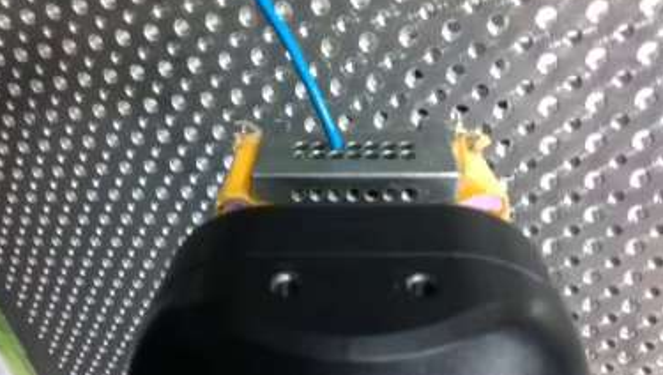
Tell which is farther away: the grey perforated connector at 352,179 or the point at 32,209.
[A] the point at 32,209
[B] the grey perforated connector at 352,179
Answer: A
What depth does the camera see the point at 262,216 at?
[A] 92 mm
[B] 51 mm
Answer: A
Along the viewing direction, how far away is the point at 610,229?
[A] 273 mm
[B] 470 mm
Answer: A
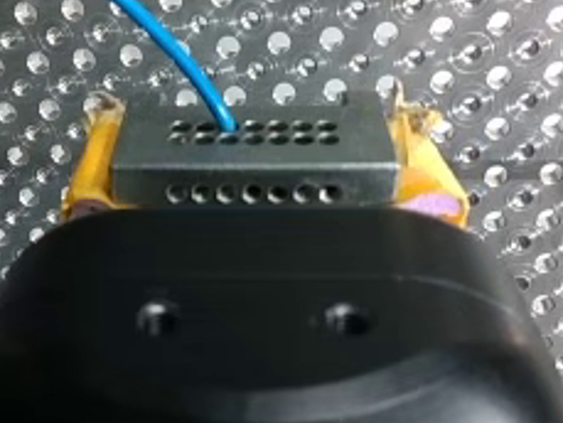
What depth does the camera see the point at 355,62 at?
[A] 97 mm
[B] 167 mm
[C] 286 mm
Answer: C
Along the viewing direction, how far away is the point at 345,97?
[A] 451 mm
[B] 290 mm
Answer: B
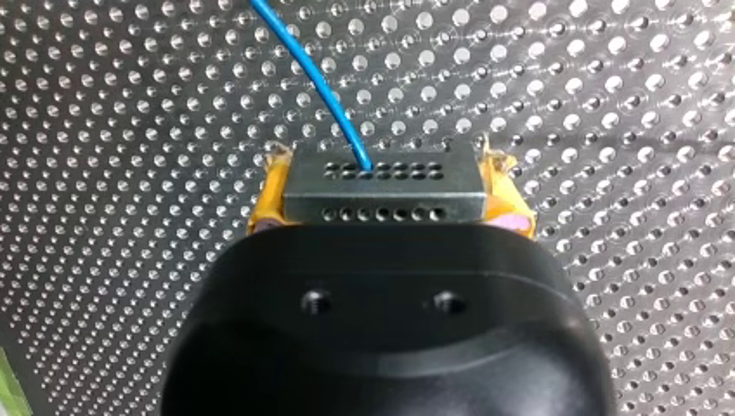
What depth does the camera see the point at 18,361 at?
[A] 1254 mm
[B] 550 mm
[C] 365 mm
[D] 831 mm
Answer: B
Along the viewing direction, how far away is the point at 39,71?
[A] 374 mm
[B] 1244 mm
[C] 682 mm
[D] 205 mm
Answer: A
